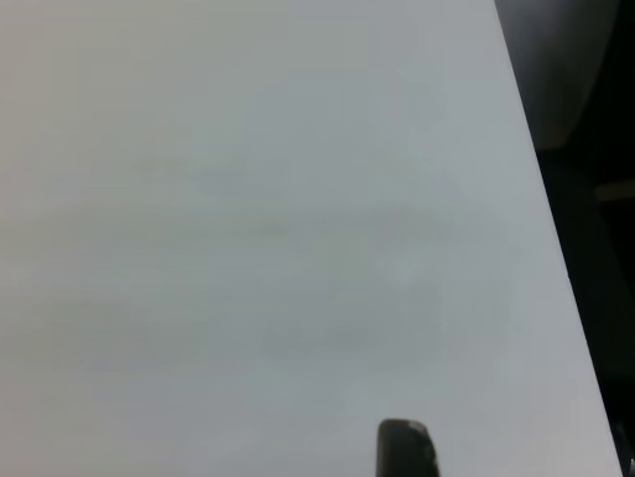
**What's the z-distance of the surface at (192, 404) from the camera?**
47.4 cm

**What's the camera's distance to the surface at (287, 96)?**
61.5 cm

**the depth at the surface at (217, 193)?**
56.1 cm

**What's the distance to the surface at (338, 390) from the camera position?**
48.6 cm

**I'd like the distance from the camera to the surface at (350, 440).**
46.9 cm

